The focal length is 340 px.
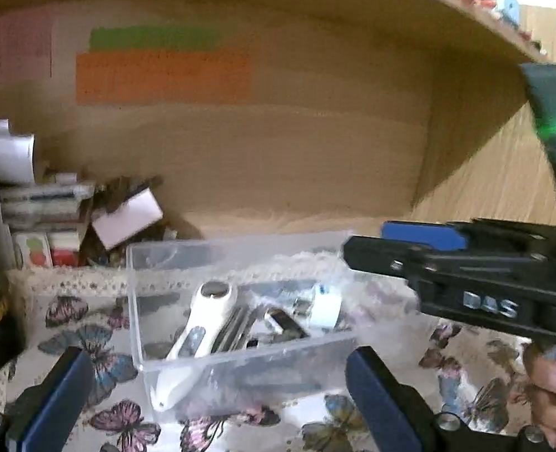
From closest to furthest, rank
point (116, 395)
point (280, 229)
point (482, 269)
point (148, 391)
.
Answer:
point (482, 269) < point (148, 391) < point (116, 395) < point (280, 229)

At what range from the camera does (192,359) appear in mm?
190

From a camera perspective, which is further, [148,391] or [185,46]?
[185,46]

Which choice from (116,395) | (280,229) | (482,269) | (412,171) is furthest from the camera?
(412,171)

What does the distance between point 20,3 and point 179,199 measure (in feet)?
1.066

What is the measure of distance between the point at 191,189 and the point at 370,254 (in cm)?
30.2

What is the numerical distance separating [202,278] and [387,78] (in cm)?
39.0

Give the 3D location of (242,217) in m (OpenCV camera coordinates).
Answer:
(-0.049, -0.012, 0.470)

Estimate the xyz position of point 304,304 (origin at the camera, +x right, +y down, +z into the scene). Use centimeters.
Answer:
(3.2, 8.8, 38.1)

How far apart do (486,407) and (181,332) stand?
1.040ft

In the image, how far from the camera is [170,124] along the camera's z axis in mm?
382

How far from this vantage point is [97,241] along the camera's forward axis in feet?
1.061

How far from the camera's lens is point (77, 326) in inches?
10.76

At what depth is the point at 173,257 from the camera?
0.333 meters

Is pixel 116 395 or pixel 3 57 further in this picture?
pixel 3 57

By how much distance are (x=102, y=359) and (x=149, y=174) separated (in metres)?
0.232

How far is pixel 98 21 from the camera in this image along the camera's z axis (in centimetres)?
29.4

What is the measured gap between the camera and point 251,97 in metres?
0.407

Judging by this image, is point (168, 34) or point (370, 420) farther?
point (168, 34)

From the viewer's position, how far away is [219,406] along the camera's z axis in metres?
0.221

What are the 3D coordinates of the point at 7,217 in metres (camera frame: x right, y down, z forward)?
(-0.233, -0.013, 0.230)

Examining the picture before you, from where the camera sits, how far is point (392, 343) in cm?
26.7

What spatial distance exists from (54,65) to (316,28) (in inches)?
12.79
